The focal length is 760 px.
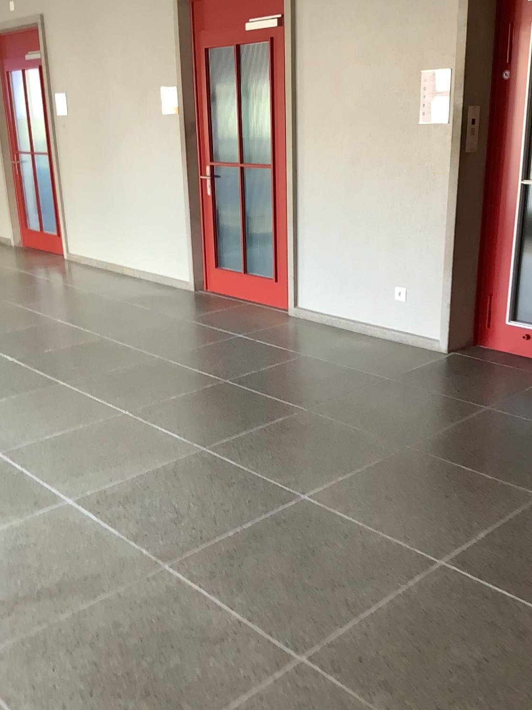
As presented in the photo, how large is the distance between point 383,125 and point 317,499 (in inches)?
108

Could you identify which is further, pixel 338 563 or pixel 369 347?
pixel 369 347

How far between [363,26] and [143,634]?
12.8ft

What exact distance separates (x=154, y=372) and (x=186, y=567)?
2.12 metres

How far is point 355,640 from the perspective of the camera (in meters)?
2.21

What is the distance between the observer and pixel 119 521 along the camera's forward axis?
9.60 feet

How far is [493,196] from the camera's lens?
458 cm

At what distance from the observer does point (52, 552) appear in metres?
2.72

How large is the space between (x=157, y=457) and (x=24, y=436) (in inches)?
29.8

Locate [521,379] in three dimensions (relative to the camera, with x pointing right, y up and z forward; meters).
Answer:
(1.49, -0.14, 4.35)

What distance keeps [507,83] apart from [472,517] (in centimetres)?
274

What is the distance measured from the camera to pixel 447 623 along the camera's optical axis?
2273 millimetres

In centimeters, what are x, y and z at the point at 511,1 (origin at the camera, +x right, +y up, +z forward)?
(139, 200, 428)

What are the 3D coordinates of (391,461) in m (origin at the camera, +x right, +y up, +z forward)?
(0.57, -0.48, 3.38)

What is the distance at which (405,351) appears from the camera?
4.87 meters

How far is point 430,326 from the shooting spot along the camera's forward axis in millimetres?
4951

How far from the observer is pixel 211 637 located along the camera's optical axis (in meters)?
2.25

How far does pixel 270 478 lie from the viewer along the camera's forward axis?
10.6 ft

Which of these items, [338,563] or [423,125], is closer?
[338,563]

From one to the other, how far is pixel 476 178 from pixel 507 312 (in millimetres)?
874
